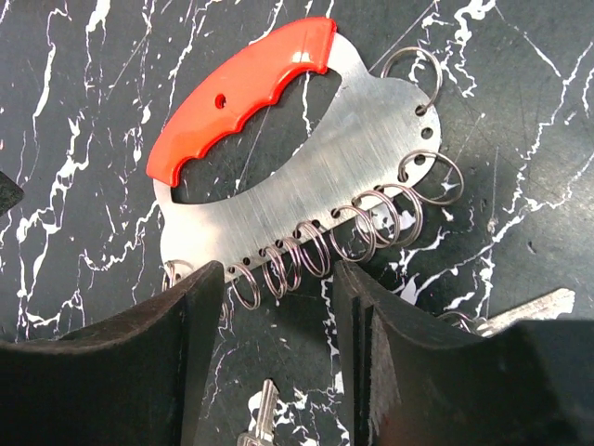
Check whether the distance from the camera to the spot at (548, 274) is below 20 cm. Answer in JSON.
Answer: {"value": true}
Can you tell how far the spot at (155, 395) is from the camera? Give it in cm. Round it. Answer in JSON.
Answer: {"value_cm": 7}
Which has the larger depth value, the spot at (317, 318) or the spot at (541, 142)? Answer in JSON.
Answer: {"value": "spot at (317, 318)"}
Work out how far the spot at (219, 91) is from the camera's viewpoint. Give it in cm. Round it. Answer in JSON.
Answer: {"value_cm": 17}
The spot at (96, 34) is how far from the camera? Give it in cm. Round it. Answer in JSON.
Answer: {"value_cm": 21}
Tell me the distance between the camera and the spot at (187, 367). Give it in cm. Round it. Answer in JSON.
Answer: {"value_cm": 9}
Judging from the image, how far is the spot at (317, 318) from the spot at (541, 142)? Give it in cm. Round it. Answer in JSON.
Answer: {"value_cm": 11}
